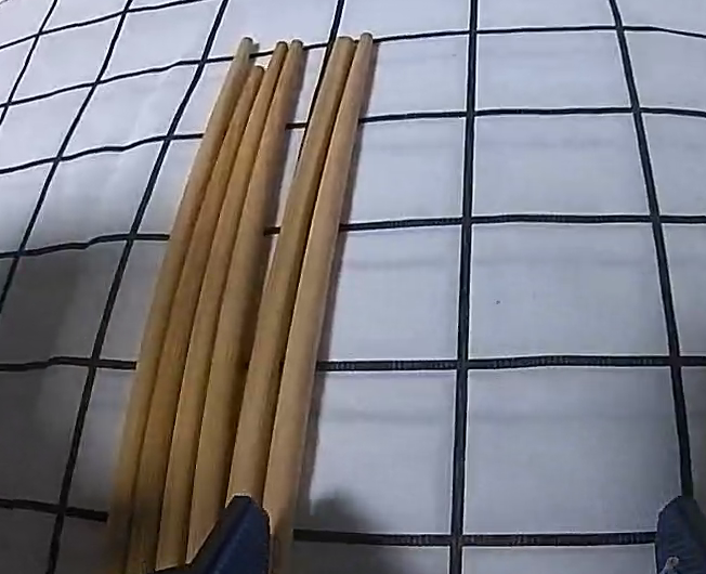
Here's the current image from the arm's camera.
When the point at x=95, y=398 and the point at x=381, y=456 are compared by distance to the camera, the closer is the point at x=381, y=456.
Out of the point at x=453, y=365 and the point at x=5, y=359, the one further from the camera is the point at x=5, y=359.
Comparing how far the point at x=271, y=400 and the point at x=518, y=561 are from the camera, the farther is the point at x=271, y=400.
